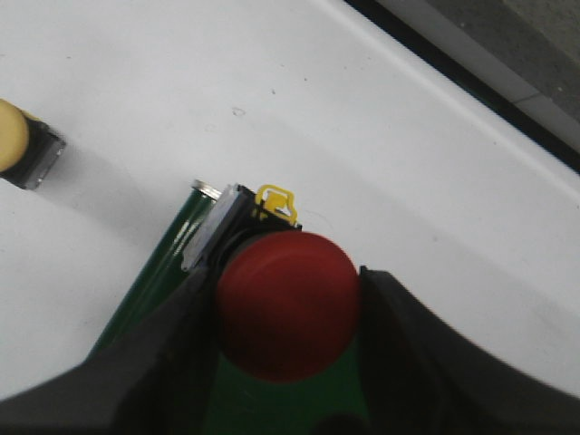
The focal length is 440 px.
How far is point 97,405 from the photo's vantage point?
0.198 feet

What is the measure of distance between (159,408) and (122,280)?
0.778ft

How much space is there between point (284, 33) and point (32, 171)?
0.626ft

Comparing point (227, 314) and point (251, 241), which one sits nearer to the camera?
point (227, 314)

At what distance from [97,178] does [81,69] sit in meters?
0.07

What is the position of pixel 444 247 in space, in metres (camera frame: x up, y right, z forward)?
(-0.039, 0.120, 0.347)

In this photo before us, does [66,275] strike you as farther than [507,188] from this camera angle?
No

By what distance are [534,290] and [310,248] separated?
0.32 metres

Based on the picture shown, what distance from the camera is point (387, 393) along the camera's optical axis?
0.10 metres

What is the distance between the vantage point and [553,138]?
1.192ft

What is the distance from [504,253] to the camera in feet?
1.18

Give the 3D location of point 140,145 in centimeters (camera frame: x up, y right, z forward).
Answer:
(3.5, -10.1, 29.8)

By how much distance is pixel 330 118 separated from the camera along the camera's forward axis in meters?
0.33

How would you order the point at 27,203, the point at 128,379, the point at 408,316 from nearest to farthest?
the point at 128,379 → the point at 408,316 → the point at 27,203

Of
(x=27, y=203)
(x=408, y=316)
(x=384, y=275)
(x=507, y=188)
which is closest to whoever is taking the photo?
(x=408, y=316)

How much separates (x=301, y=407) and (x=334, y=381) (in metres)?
0.02

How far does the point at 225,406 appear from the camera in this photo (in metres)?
0.23

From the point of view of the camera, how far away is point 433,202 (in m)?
0.35

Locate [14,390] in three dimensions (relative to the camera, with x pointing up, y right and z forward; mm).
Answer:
(-118, -169, 273)

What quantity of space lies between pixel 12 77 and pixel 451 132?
313mm

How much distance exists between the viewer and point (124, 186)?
0.29m

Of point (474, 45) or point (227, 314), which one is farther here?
point (474, 45)

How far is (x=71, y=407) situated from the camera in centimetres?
6.0
